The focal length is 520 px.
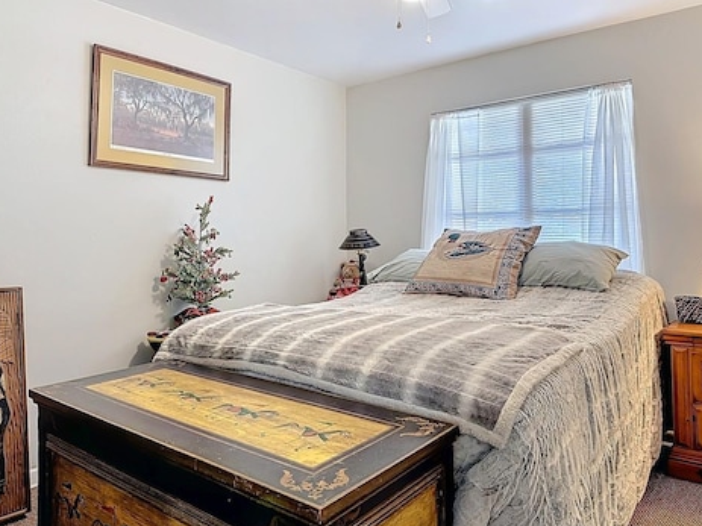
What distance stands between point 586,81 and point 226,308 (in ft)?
9.00

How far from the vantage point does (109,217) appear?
2832 mm

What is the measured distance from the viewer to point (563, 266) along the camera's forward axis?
2.78m

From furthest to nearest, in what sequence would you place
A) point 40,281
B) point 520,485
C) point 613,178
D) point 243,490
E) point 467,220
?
point 467,220 > point 613,178 > point 40,281 > point 520,485 > point 243,490

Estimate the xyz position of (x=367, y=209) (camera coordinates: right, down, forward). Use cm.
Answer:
(14, -44, 429)

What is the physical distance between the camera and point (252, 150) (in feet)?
11.9

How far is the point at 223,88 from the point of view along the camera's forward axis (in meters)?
3.39

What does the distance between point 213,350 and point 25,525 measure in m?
1.21

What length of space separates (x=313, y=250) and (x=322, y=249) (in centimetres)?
11

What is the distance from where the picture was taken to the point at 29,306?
252cm

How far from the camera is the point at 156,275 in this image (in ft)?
10.00

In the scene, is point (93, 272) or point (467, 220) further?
point (467, 220)

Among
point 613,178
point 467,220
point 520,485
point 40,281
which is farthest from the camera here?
point 467,220

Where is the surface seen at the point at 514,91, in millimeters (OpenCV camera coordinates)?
(1112, -1169, 3520)

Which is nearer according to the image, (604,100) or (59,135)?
(59,135)

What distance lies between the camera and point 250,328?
1880mm

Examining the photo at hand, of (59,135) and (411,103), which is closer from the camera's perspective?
(59,135)

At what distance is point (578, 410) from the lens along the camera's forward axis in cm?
145

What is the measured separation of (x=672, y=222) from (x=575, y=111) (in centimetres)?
89

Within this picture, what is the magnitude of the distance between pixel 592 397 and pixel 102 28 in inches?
115

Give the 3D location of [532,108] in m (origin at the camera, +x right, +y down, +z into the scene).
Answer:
(1.21, -1.03, 3.45)

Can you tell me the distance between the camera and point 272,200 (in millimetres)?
3776

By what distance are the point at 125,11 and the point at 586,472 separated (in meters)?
3.08
